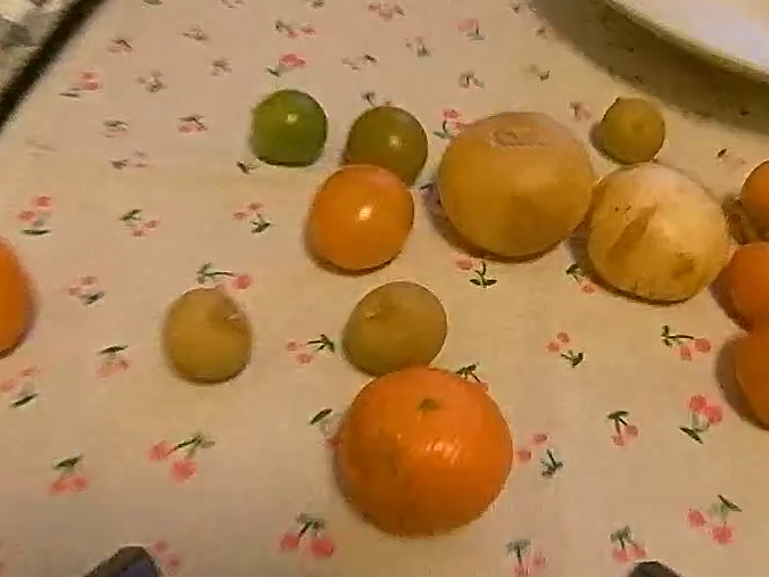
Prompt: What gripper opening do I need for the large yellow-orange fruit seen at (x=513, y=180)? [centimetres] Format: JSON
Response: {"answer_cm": 5.1}

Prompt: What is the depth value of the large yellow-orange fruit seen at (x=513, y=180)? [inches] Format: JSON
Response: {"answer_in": 10.2}

